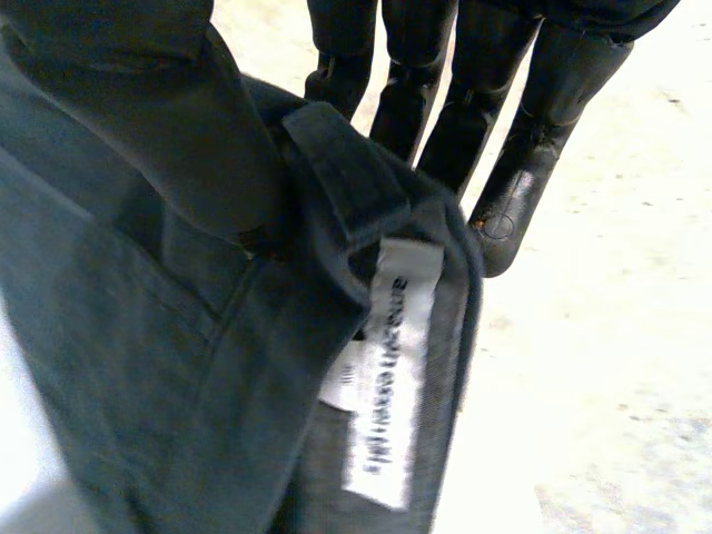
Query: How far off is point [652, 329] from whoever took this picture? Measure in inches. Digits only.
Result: 26.4
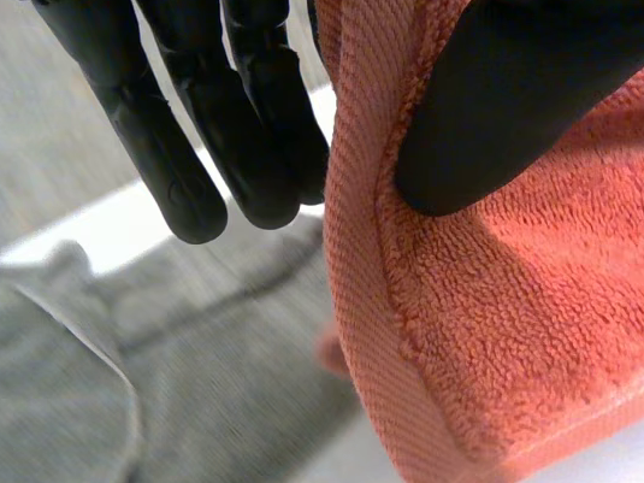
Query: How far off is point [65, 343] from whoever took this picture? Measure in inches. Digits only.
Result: 13.9
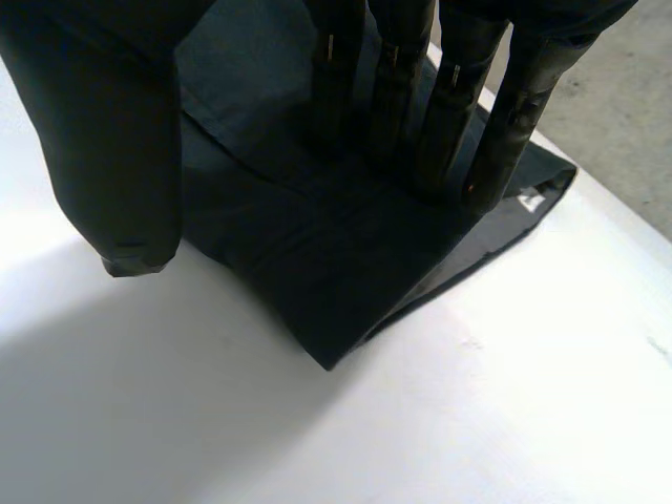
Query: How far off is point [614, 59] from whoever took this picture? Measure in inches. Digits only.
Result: 21.8
